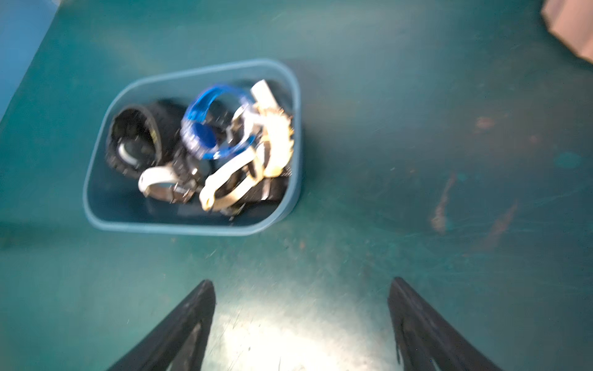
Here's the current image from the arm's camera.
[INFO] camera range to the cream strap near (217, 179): 21.0 centimeters
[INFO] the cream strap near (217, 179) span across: 3.7 centimeters
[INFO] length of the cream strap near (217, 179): 7.6 centimeters
